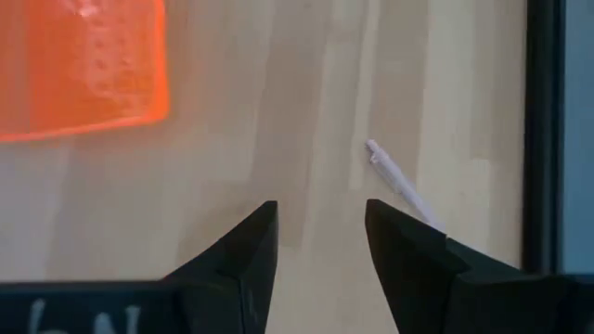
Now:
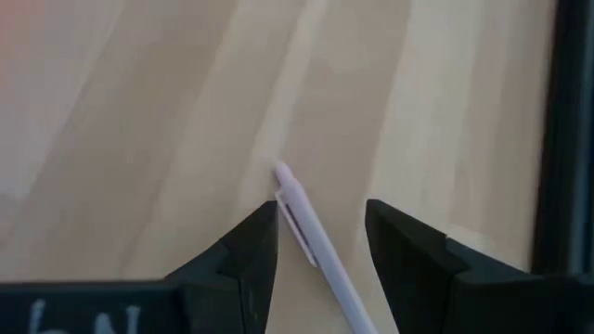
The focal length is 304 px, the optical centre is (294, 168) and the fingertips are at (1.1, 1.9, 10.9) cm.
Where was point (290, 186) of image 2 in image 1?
[378, 152]
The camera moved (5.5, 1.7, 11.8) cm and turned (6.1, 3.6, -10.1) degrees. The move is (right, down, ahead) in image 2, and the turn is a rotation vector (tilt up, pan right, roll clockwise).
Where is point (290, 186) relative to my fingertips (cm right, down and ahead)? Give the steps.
In image 1: (378, 152)
Lens distortion: small
Corrected for the turn = (378, 152) rotated by (-6.1, -3.6, 10.1) degrees = (357, 197)
Shift in x = 357 − 290 = 67 px
Pixels from centre = 357 − 294 = 63 px
Depth = (focal length × move right − pixels from centre × move ahead) / shift = (304 × 5.5 − 63 × 11.8) / 67 = (1672 − 743.4) / 67 = 928.6 / 67 = 13.9 cm
Right of the camera = (x − centre x) × depth / focal length = (290 − 294) × 13.9 / 304 = -0.2 cm
Down from the camera = (y − centre y) × depth / focal length = (186 − 168) × 13.9 / 304 = 0.8 cm
From the fingertips = (right, down, depth) − fingertips = (-0.2, 0.8, 13.9) − (1.1, 1.9, 10.9) = (-1.3, -1.1, 3.0) cm
If I closed now, would that point be between the fingertips? no
